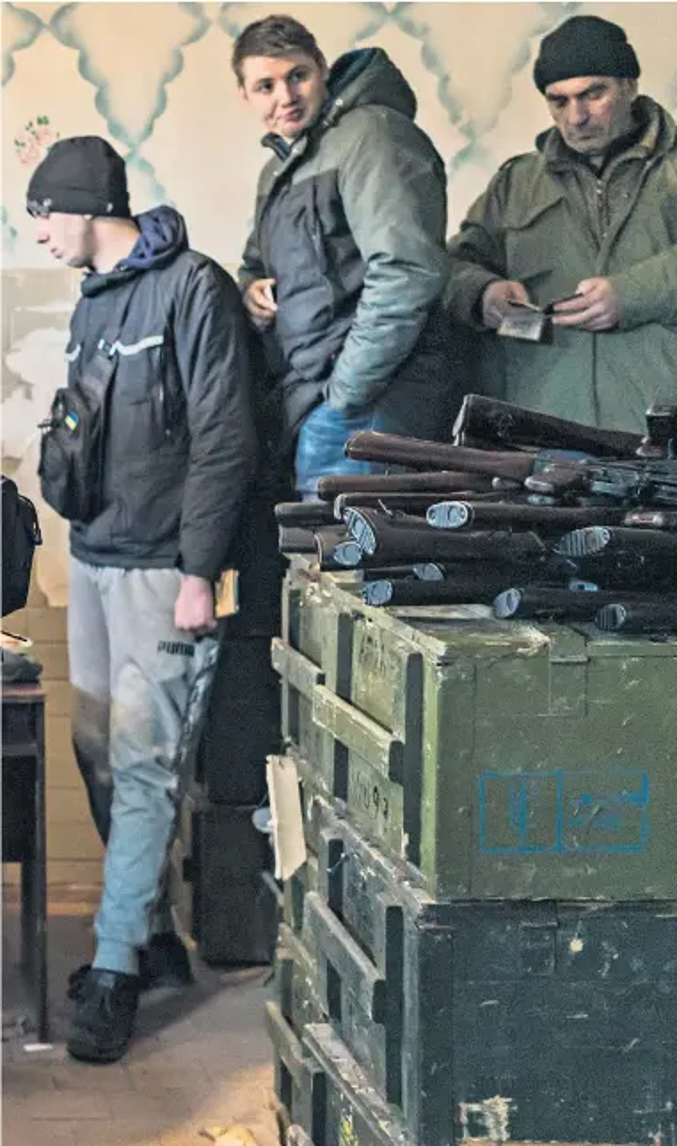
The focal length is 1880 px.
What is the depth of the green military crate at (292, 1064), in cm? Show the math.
Endpoints: (267, 1002), (284, 1145)
Actual span ~ 24.8 cm
Apparent span = sqrt((284 - 267)**2 + (1145 - 1002)**2) = 144 px
Depth = focal length * actual span / apparent span = 1880 * 24.8 / 144 = 323.8 cm
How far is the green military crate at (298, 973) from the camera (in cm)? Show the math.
Endpoints: (281, 923), (301, 1036)
Actual span ~ 19.9 cm
Apparent span = sqrt((301 - 281)**2 + (1036 - 923)**2) = 115 px
Depth = focal length * actual span / apparent span = 1880 * 19.9 / 115 = 325.3 cm
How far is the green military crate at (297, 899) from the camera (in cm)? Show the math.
Endpoints: (312, 854), (286, 924)
Actual span ~ 12.9 cm
Apparent span = sqrt((312 - 286)**2 + (924 - 854)**2) = 75 px
Depth = focal length * actual span / apparent span = 1880 * 12.9 / 75 = 323.4 cm
